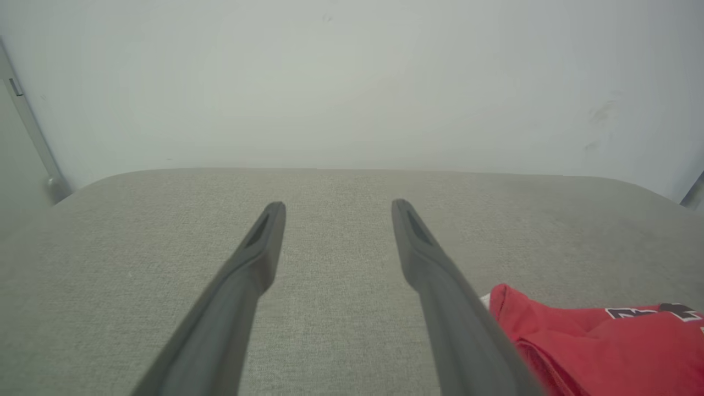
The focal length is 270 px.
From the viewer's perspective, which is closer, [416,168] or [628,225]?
[628,225]

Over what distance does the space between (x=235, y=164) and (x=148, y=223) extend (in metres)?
0.362

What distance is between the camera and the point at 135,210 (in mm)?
339

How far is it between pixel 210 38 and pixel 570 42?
79.0cm

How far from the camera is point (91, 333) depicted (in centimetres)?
19.9

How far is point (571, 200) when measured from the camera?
17.16 inches

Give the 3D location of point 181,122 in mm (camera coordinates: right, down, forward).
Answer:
(-383, -153, 603)

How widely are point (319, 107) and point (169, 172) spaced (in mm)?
326

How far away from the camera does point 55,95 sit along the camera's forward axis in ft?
1.802

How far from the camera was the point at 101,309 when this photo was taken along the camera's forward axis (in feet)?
0.706

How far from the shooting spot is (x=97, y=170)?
64.5 cm

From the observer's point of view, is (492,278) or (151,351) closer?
(151,351)

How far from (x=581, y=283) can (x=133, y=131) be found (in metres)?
0.842

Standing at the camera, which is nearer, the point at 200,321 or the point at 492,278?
the point at 200,321

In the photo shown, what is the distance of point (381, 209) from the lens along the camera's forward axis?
1.208 ft

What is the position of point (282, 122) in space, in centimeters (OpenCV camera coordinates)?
(-15.5, -15.5, 62.0)

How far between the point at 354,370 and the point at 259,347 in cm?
7.3

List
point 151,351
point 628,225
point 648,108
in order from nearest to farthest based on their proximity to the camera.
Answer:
1. point 151,351
2. point 628,225
3. point 648,108

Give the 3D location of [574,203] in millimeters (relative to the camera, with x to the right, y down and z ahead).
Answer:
(363, 23, 425)

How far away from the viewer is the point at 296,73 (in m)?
0.573

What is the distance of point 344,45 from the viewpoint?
1.820 feet

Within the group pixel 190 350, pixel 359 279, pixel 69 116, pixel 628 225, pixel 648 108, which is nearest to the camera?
pixel 190 350

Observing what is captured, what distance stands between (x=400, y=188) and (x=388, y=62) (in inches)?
12.17
